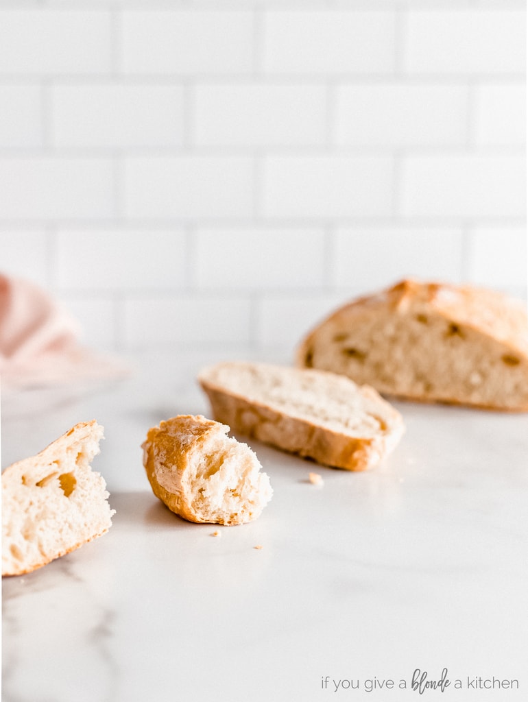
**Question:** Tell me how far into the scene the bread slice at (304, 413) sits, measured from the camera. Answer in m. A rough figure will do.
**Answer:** Close to 0.75m.

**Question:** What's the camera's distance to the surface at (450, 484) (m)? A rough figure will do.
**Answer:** It's about 0.70m away.

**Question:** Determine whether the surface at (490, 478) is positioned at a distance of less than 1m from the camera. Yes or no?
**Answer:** yes

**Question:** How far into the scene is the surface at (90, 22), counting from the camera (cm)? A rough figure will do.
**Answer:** It's 101cm away.

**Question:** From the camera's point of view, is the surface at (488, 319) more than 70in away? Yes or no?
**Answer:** no

